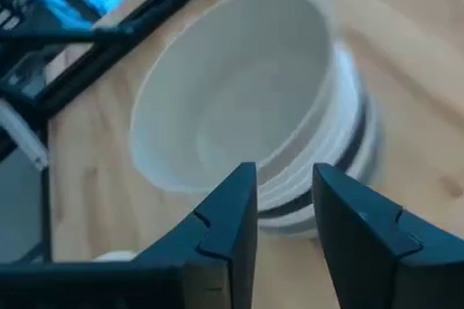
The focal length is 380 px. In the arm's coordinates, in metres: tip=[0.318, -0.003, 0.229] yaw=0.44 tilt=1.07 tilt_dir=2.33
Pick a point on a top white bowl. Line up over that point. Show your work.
Top white bowl: pixel (232, 100)
Going straight down, the gripper lands at: (431, 303)
Gap right in the picture ~ -0.108 m
Gap up in the picture ~ 0.153 m
Picture right, in the arm's axes = (cos(yaw), sin(yaw)) = (cos(0.44), sin(0.44)) = (0.905, 0.426)
Picture up, in the arm's axes = (-sin(yaw), cos(yaw)) = (-0.426, 0.905)
Move = gap right * picture right + gap up * picture up = -0.108 * (0.905, 0.426) + 0.153 * (-0.426, 0.905) = (-0.163, 0.092) m
Target = tip + move = (0.318, -0.003) + (-0.163, 0.092) = (0.155, 0.089) m
Length of the move = sqrt((-0.163)**2 + 0.092**2) = 0.187 m
Lined up already (within 0.02 m)? 0.187 >= 0.02, so no
